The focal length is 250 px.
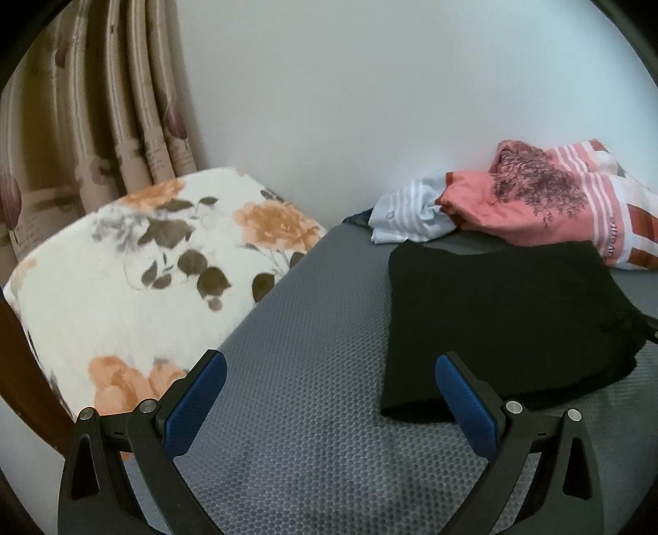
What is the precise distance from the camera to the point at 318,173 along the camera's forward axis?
0.573 metres

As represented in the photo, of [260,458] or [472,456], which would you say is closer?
[472,456]

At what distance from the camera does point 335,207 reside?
0.610 m

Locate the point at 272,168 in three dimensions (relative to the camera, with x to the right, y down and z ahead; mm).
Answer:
(-153, -292, 612)

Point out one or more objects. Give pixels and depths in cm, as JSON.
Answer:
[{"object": "black pants", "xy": [502, 321], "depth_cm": 18.5}, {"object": "pale striped cloth", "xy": [411, 214], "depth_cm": 39.1}, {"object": "floral cushion", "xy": [136, 288], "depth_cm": 25.8}, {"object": "grey honeycomb mat", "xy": [313, 412], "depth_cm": 19.3}]

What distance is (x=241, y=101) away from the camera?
523 mm

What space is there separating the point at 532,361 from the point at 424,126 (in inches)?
18.31

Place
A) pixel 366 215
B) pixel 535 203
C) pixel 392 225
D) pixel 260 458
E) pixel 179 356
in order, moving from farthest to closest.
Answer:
pixel 366 215
pixel 392 225
pixel 535 203
pixel 179 356
pixel 260 458

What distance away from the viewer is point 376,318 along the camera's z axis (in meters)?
0.276

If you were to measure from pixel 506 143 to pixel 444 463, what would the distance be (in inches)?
20.11

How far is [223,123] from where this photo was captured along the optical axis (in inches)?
22.78

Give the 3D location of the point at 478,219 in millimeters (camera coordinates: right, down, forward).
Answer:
(228, -89, 332)

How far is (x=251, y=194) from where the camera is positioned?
1.686 feet

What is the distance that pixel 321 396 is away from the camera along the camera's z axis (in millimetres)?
204

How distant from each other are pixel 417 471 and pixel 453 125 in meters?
0.545

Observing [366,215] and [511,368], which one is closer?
[511,368]

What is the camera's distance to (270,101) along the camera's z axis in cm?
50.2

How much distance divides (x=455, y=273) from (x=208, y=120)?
2.500ft
